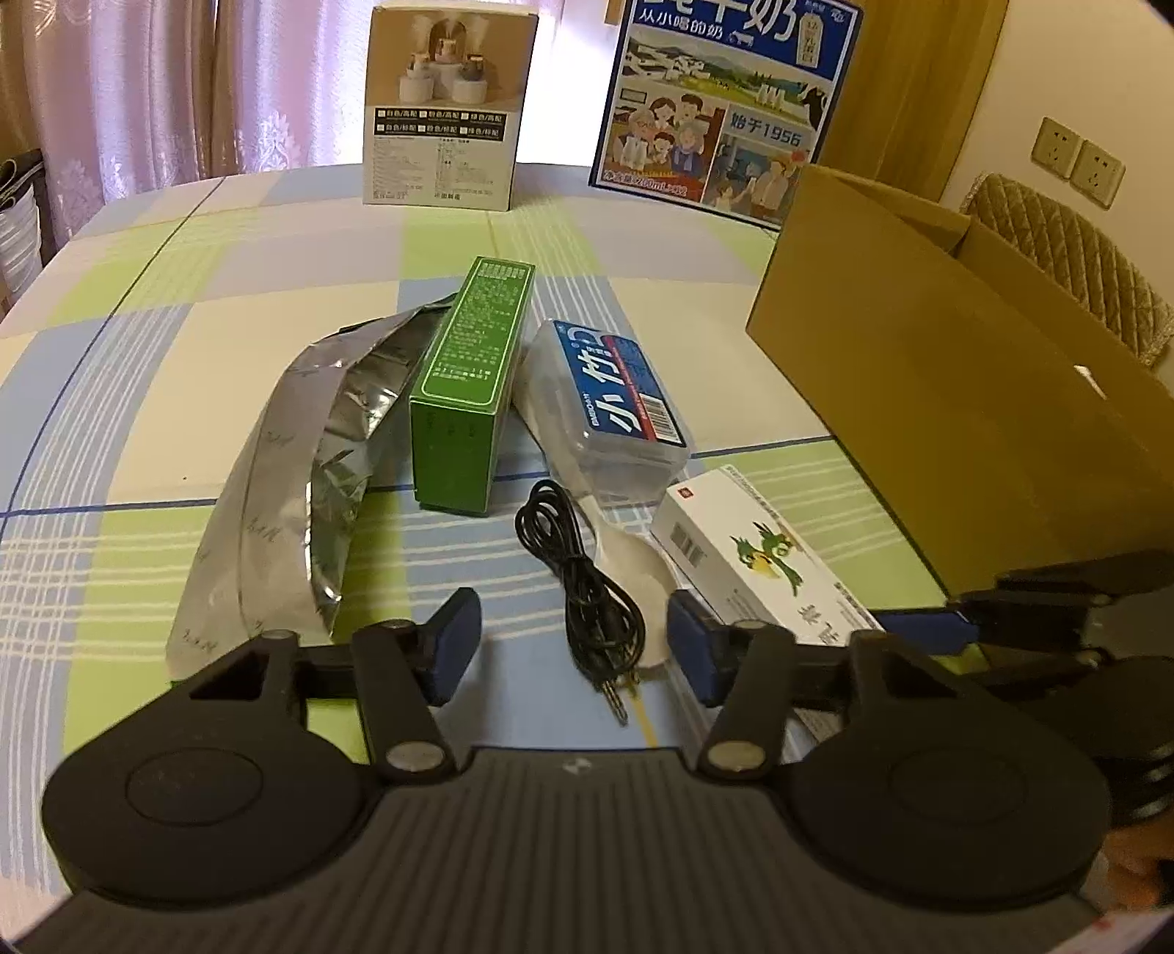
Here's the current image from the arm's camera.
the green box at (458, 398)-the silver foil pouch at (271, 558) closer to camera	the silver foil pouch
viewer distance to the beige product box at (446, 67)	33.6 cm
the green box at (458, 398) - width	3.3 cm
